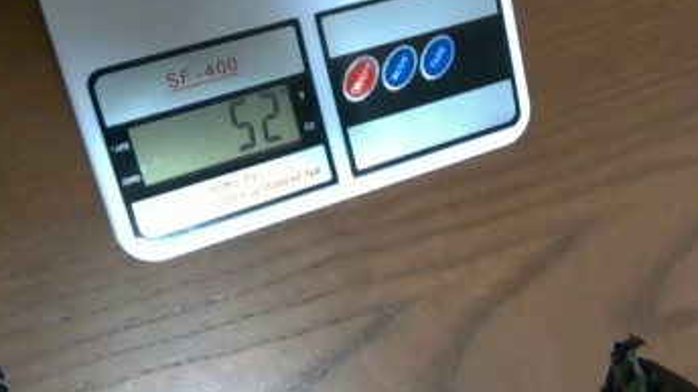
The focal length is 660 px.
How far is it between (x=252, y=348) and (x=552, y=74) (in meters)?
0.156

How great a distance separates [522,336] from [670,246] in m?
0.078

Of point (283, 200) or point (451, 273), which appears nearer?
point (283, 200)

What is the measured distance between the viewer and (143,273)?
8.57 inches

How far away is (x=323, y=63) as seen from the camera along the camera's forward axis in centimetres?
21.3

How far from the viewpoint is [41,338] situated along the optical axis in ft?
0.684

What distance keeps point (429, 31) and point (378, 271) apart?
0.087 m

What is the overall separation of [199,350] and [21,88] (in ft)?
0.343

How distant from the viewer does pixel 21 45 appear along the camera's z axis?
20.1 cm

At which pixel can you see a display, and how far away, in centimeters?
(228,135), 20.6 centimeters

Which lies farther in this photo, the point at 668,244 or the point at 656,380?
the point at 668,244

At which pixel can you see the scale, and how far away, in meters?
(427, 120), 0.229 meters

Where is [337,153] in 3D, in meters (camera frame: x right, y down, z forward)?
(-0.004, -0.014, 0.220)

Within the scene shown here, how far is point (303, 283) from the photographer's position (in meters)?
0.236

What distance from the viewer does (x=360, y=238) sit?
242 millimetres

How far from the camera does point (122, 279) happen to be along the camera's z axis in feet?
0.708

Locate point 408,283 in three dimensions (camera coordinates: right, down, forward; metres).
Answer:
(0.022, 0.032, 0.249)

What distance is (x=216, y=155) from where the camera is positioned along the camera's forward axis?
0.205m

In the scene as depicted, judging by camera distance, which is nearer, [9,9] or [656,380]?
[656,380]
